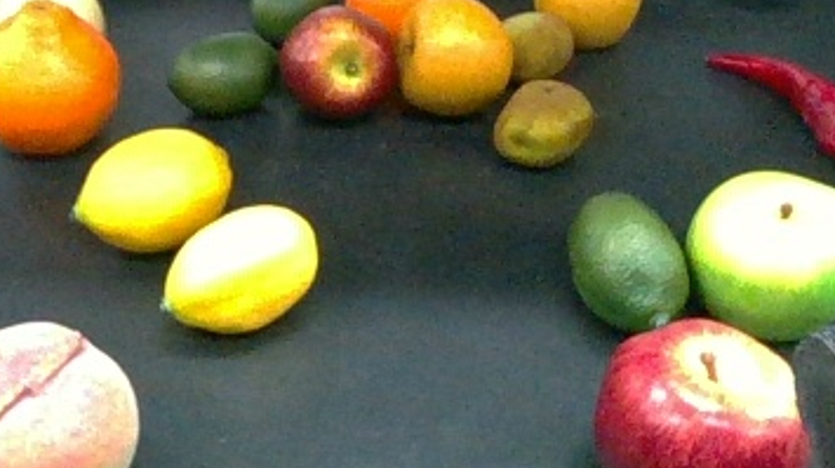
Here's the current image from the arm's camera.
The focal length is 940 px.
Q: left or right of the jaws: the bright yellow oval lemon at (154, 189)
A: Left.
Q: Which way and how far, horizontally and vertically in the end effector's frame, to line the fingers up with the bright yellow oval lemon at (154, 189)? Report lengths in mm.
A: 96 millimetres to the left, 212 millimetres down.
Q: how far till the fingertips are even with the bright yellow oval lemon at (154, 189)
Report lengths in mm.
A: 367 millimetres.
